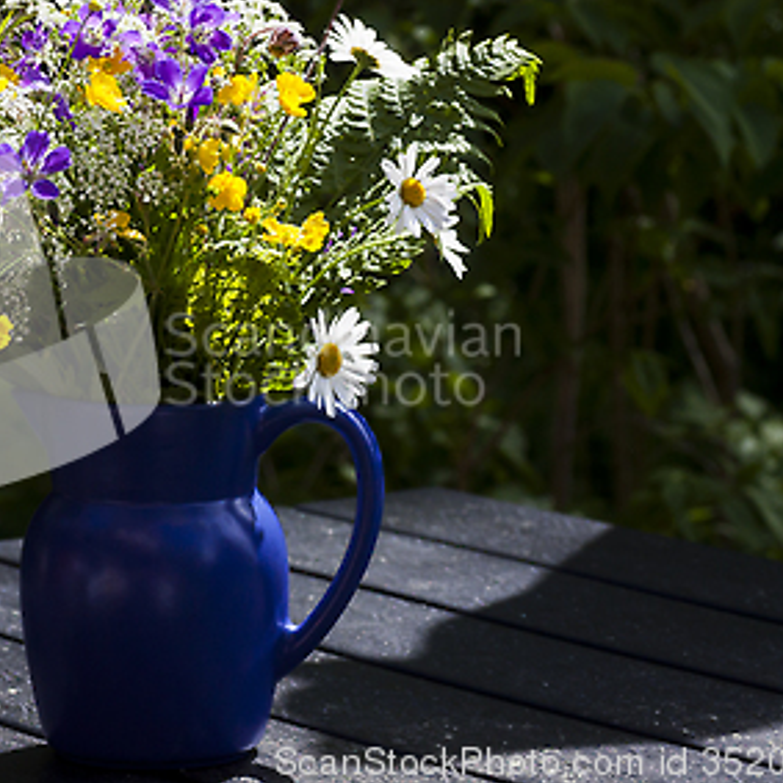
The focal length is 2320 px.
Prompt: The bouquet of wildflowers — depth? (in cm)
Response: 104.5 cm

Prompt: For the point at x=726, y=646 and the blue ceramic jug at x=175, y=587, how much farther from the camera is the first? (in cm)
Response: 23.9 cm

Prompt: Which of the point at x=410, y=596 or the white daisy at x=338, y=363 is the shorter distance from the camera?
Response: the white daisy at x=338, y=363

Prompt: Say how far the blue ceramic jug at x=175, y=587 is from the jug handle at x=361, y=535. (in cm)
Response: 10.2 cm

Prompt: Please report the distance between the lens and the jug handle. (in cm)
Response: 113.6 cm

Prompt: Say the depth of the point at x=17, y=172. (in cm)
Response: 101.4 cm

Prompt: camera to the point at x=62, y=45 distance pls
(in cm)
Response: 107.6 cm

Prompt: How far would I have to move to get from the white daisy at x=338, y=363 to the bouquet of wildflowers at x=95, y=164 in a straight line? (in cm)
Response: 14.8 cm

